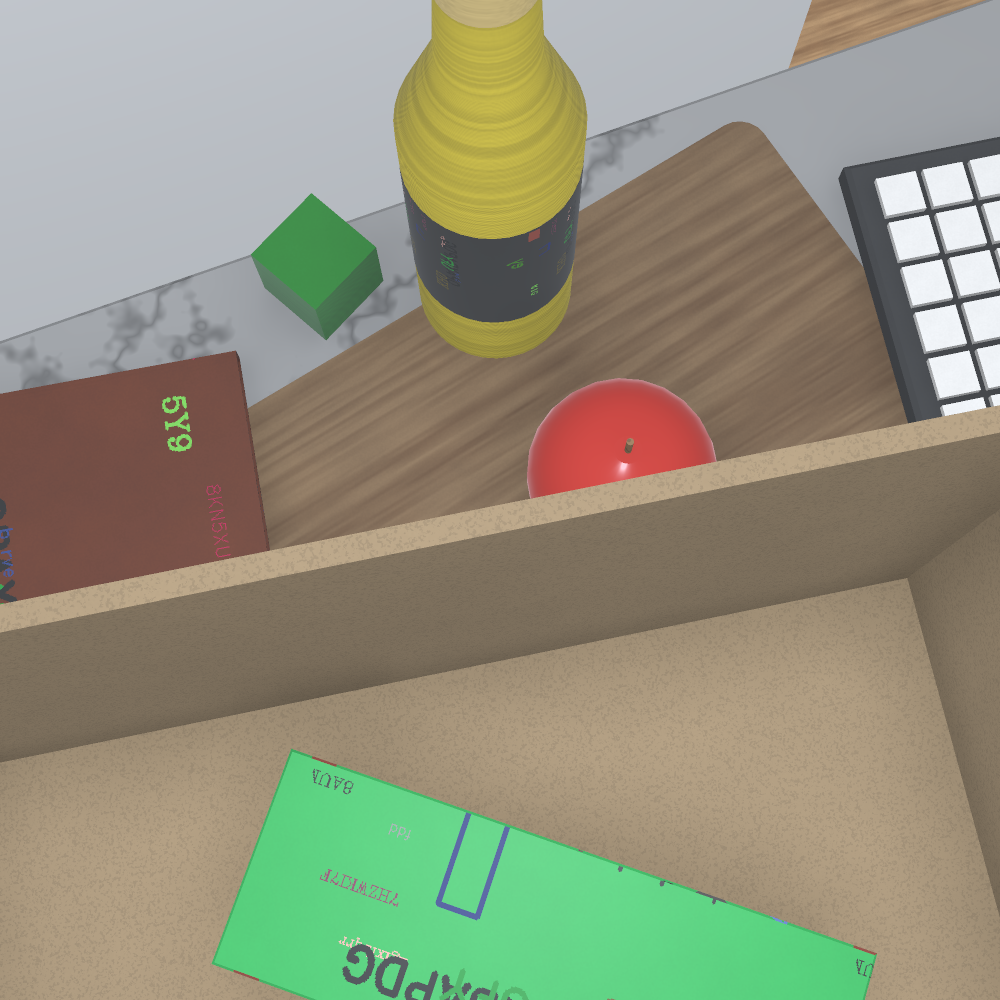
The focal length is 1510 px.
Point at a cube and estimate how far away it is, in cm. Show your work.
Location: (318, 266)
Edge pixels: (277, 227), (359, 304)
Size in the image = √((359 − 277)² + (304 − 227)²) = 112 px
True size ≈ 4.4 cm
Depth = focal length × true size ÷ size in the image = 1510 × 4.4 ÷ 112 = 59.3 cm
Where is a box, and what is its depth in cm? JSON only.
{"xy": [490, 912], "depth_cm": 46.8}
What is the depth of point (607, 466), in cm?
51.7
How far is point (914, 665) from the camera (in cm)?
55.9
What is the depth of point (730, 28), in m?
1.156
